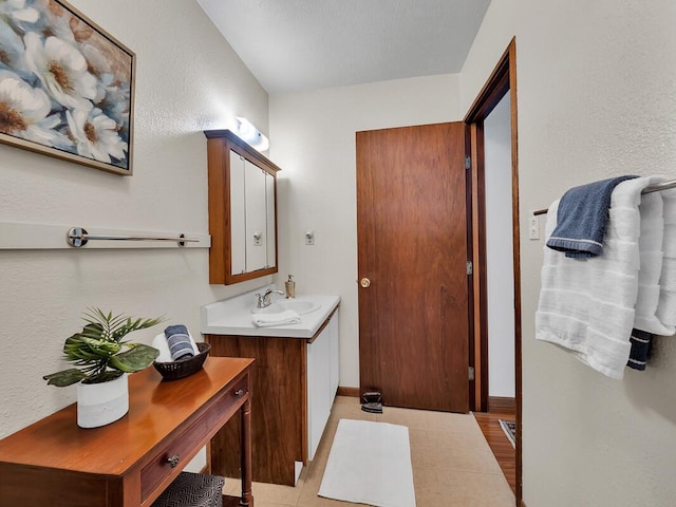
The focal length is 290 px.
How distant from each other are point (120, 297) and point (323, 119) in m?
2.01

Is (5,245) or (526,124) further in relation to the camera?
(526,124)

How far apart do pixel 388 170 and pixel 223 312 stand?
155 centimetres

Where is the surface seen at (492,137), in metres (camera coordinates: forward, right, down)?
(2.20, 1.19, -0.89)

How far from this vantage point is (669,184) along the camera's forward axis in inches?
22.8

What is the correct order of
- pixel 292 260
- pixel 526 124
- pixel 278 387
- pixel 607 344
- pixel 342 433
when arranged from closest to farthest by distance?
pixel 607 344, pixel 526 124, pixel 278 387, pixel 342 433, pixel 292 260

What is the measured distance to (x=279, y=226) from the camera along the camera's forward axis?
2504mm

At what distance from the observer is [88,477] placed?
0.61m

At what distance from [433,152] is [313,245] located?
1202 mm

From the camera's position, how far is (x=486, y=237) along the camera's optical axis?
7.11 feet

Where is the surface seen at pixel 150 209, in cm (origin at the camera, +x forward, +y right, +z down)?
(125, -82, -19)

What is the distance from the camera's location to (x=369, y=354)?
2266mm

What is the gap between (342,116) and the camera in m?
2.42

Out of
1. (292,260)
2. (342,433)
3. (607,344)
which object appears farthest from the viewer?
(292,260)

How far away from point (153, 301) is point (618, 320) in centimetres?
156

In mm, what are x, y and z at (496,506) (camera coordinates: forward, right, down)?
(1382, 766, 1220)

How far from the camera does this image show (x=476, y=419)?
207cm

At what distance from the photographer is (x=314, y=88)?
244 cm

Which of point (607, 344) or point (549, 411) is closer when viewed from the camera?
point (607, 344)

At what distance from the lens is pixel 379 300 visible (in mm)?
2254

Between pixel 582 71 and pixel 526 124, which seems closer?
pixel 582 71

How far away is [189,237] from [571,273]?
61.5 inches

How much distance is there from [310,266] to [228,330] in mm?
1039
